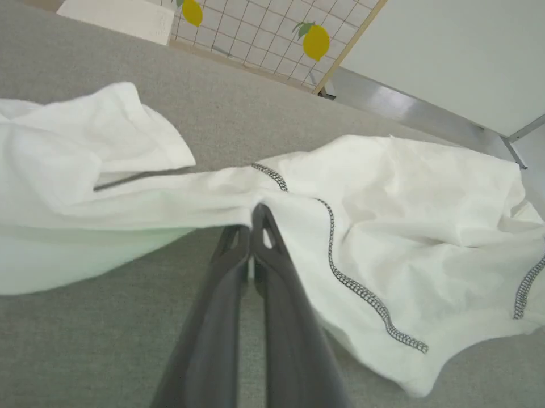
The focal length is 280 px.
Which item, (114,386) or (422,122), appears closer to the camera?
(114,386)

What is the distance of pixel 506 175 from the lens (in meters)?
0.34

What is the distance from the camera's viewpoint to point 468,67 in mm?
1099

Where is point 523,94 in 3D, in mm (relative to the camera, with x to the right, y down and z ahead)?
(1073, -468, 1242)

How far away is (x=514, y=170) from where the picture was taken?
13.69 inches

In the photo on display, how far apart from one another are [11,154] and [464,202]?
0.37 m

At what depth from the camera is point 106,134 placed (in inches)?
6.86

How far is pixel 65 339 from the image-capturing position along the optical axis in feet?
0.40

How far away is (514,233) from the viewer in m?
0.29

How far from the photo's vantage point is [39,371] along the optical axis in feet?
0.37

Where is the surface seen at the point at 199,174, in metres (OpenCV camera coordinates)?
(-0.050, -0.020, 0.184)

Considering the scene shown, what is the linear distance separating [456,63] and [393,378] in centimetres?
126.0

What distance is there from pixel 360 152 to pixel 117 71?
0.728ft

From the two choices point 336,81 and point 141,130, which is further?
point 336,81

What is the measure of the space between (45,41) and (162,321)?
0.746 ft

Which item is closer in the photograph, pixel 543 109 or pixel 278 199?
pixel 278 199

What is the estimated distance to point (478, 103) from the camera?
127.7 cm

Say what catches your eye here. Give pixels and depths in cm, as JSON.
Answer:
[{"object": "cloth", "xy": [389, 226], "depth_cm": 24.4}]
